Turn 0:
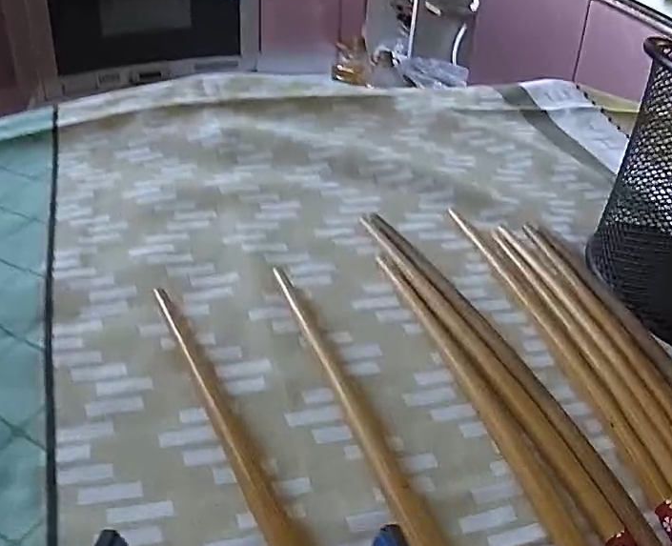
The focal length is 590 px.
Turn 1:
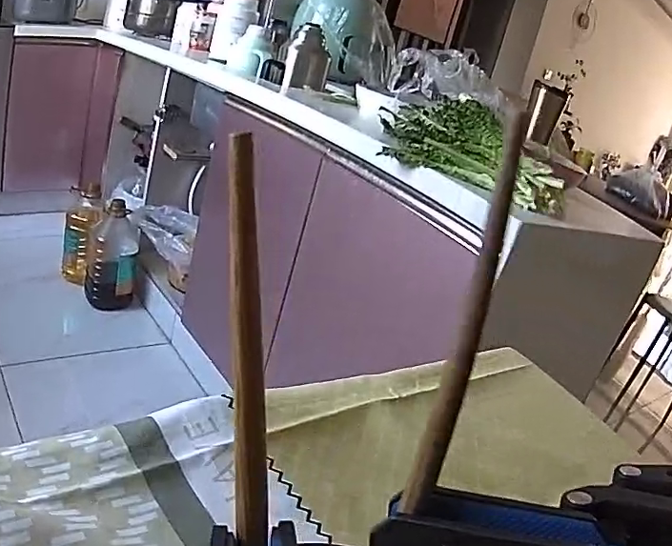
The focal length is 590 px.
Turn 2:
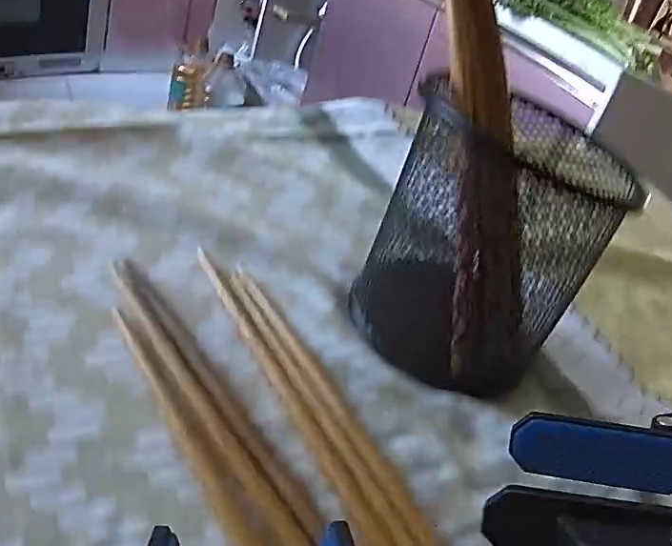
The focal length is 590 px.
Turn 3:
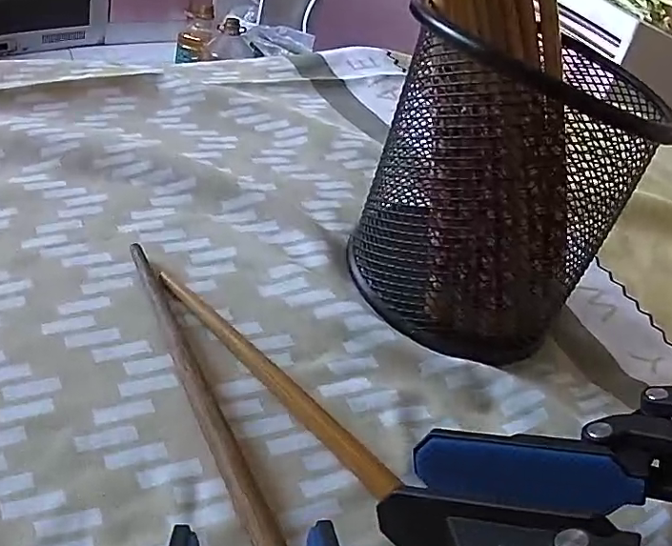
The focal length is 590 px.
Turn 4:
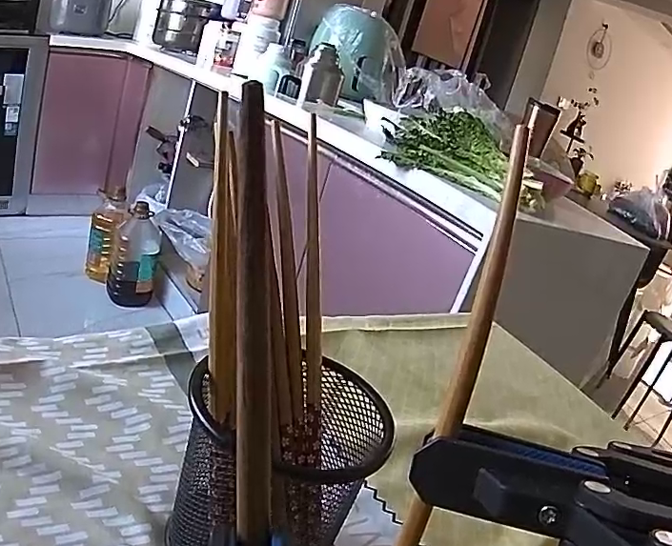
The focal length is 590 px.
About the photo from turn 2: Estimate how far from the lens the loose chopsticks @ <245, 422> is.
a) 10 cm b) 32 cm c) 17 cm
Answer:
c) 17 cm
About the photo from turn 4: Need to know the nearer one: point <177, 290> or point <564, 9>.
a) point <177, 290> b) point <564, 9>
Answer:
a) point <177, 290>
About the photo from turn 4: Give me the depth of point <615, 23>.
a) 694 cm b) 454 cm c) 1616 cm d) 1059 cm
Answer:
b) 454 cm
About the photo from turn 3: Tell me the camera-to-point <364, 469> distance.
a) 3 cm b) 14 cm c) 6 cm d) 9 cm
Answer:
b) 14 cm
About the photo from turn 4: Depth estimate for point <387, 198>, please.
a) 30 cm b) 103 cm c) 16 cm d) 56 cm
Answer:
b) 103 cm
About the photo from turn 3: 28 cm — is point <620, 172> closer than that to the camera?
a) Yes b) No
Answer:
a) Yes
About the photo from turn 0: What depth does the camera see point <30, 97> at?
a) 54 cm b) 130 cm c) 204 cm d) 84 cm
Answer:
c) 204 cm
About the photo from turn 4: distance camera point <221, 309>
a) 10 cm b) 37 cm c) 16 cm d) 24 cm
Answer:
d) 24 cm
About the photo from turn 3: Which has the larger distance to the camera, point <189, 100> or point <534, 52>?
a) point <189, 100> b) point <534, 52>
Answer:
a) point <189, 100>
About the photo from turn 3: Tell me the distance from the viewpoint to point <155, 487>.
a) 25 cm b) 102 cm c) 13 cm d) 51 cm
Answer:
c) 13 cm
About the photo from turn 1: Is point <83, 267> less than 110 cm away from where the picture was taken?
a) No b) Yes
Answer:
a) No
